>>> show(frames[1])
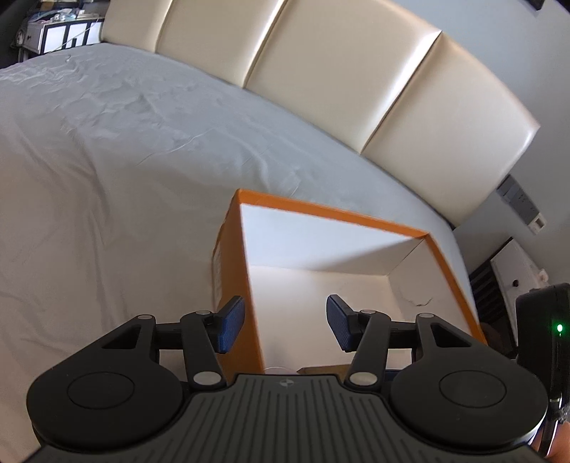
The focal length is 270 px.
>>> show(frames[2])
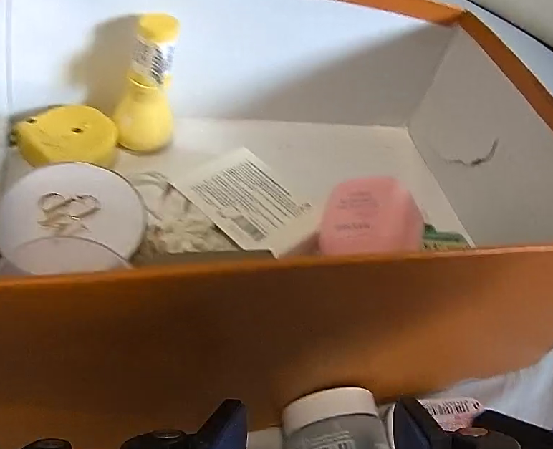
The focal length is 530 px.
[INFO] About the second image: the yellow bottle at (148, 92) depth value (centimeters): 28.8
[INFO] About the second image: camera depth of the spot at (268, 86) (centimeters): 34.9
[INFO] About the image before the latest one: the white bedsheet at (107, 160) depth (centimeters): 34.4
